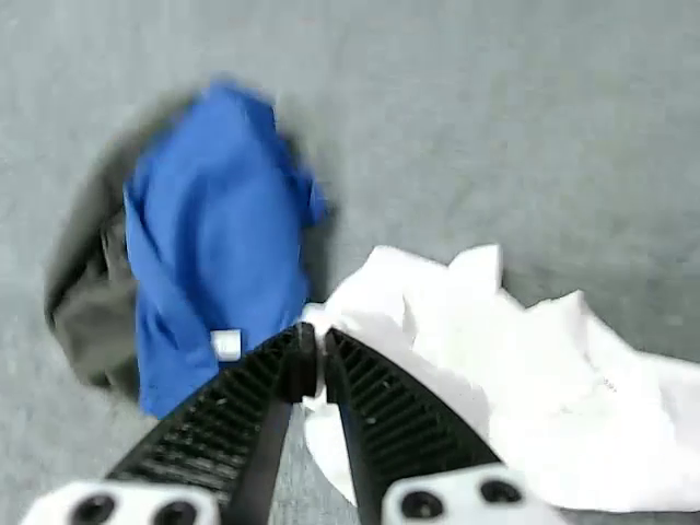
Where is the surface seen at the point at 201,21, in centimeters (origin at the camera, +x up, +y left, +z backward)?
(21.1, 12.3, -45.1)

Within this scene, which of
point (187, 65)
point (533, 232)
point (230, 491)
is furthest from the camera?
point (187, 65)

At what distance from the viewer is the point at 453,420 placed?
0.092 m

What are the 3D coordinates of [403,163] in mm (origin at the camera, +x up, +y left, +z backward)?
(66, -47, -356)

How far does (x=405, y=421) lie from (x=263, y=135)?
268mm

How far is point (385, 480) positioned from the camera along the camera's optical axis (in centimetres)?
8.1

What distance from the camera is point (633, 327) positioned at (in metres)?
0.292

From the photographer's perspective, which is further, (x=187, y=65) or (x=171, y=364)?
(x=187, y=65)

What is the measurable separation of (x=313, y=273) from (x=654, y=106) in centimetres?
25.3

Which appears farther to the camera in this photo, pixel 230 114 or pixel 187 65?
pixel 187 65

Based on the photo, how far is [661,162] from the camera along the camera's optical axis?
12.47 inches

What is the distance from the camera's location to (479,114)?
35.5 cm

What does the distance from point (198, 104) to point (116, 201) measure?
10.1cm

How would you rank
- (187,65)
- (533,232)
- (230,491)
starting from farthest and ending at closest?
(187,65) → (533,232) → (230,491)

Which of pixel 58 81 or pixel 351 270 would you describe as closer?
pixel 351 270

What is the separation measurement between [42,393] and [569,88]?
44.3 cm

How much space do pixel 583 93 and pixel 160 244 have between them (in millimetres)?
303

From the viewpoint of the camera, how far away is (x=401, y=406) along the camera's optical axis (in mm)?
96

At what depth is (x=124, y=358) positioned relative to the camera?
35.7 centimetres

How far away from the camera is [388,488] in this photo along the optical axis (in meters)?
0.079

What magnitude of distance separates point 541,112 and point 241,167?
0.209 meters

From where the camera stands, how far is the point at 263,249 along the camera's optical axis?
12.20 inches

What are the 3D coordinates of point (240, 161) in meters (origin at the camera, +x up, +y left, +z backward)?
(0.061, 0.063, -0.320)
